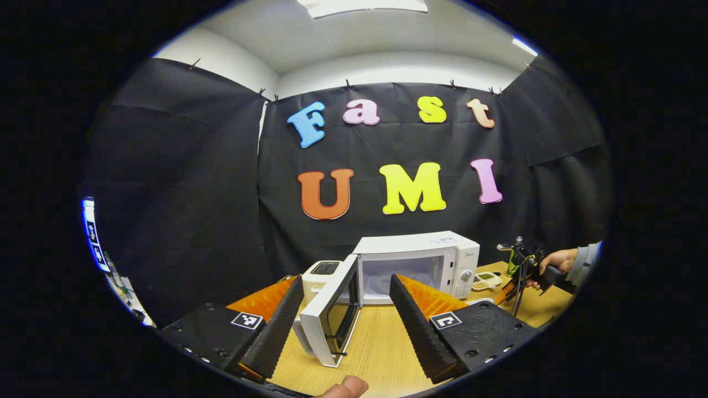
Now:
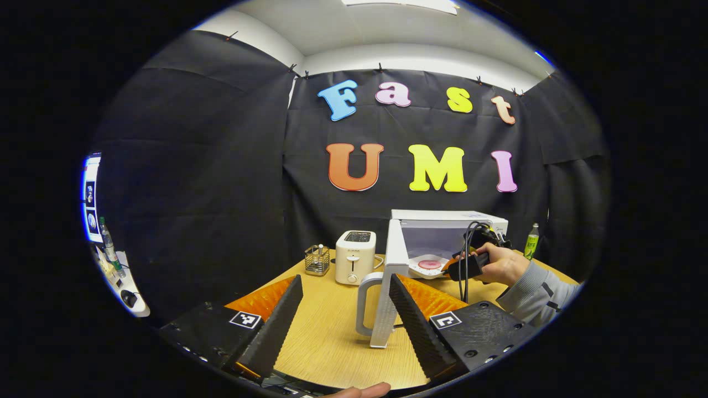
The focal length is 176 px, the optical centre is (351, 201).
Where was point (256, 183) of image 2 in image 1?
[234, 217]
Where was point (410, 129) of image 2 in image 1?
[381, 148]
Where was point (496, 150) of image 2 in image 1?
[476, 159]
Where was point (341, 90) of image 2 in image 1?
[309, 114]
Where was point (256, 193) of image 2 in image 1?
[235, 226]
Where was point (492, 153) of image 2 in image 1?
[471, 163]
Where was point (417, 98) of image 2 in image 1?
[387, 114]
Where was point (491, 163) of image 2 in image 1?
[471, 174]
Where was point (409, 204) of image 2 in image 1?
[384, 229]
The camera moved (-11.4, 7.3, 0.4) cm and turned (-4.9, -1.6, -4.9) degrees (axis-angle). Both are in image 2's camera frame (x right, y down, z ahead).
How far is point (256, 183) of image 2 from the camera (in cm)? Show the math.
Match in image 1: (234, 217)
Lens distortion: too large to triangulate
Depth ≈ 75.1 cm
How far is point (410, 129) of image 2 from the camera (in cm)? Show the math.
Match in image 1: (381, 148)
Lens distortion: too large to triangulate
Depth ≈ 85.9 cm
